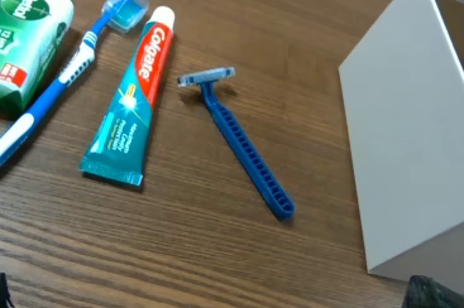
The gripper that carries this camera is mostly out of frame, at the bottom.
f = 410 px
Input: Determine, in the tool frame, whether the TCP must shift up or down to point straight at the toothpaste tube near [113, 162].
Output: You'd move down.
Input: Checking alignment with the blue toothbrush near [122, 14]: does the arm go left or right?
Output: For the blue toothbrush near [122, 14], it's left.
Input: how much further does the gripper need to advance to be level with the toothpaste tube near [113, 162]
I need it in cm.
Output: About 13.0 cm.
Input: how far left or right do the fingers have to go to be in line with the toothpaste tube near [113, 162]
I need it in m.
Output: Roughly 0.052 m left.
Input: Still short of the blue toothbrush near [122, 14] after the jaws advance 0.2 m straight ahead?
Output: yes
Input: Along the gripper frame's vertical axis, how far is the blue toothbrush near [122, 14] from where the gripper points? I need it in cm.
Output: The gripper should go 3.0 cm up.
